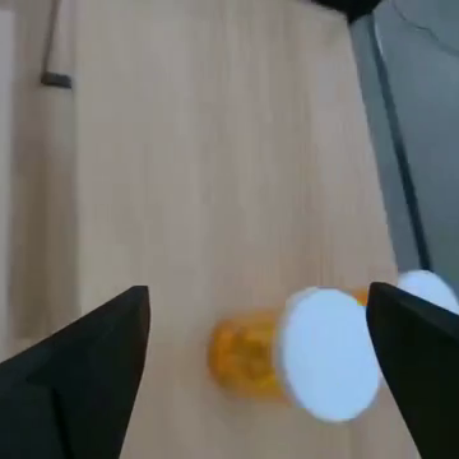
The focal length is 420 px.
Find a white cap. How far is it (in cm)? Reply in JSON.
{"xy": [329, 371], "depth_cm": 14.4}
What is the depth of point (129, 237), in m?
0.190
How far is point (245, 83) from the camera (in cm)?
24.8
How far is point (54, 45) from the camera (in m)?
0.357
